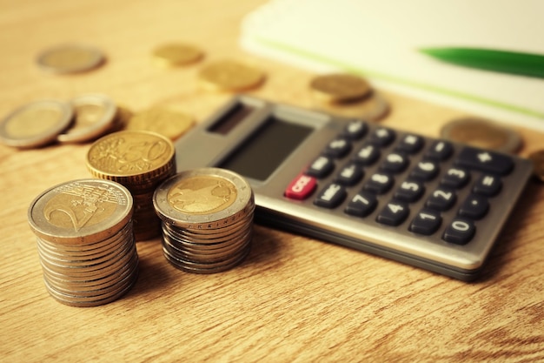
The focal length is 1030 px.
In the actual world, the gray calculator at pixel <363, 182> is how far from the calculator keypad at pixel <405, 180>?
0.5 in
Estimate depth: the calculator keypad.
11.6 in
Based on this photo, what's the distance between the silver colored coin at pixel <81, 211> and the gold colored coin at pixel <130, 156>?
1.2 in
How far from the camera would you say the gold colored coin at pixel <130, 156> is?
11.2 in
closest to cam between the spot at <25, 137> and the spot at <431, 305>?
the spot at <431, 305>
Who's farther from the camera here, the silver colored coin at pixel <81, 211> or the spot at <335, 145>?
the spot at <335, 145>
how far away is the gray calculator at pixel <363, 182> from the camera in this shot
11.7 in
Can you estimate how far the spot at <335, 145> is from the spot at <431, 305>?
2.6 in
